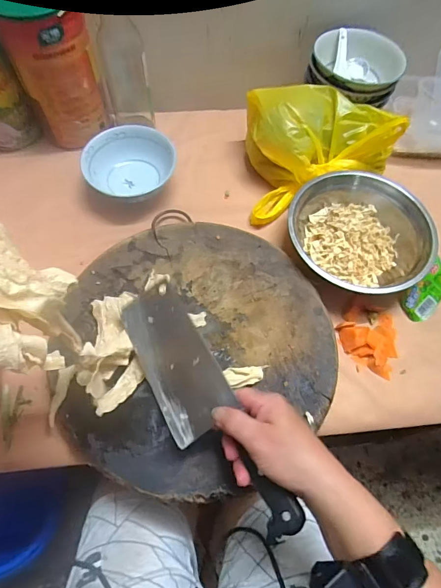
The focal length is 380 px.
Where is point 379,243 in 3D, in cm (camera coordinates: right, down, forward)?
(25.0, -7.9, 60.0)

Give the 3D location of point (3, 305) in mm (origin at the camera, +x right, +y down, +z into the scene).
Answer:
(-153, 8, 269)

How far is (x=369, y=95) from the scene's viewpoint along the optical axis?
613 millimetres

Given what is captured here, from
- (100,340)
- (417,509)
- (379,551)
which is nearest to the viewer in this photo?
(379,551)

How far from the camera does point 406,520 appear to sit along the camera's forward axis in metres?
1.112

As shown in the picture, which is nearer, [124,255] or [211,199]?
[124,255]

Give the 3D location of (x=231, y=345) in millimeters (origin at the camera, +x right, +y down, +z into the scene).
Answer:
(13, 66, 488)

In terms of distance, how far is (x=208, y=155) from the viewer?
2.223ft

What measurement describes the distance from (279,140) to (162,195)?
20.8 centimetres

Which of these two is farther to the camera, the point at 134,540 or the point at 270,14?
the point at 270,14

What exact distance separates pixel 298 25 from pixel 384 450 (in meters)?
1.136

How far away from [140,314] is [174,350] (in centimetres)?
6.5

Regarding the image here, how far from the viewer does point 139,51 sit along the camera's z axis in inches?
23.39

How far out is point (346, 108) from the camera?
591mm

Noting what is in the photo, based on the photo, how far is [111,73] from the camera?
2.048 feet

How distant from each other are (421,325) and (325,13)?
55.3 centimetres

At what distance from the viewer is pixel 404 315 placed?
555 mm

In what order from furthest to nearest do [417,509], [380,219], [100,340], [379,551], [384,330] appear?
1. [417,509]
2. [380,219]
3. [384,330]
4. [100,340]
5. [379,551]

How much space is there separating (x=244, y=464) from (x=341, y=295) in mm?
289

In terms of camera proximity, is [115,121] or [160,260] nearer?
[160,260]

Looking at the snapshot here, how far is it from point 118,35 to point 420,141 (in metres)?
0.542

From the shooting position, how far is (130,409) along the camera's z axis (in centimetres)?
44.7

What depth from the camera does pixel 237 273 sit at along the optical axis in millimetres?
537
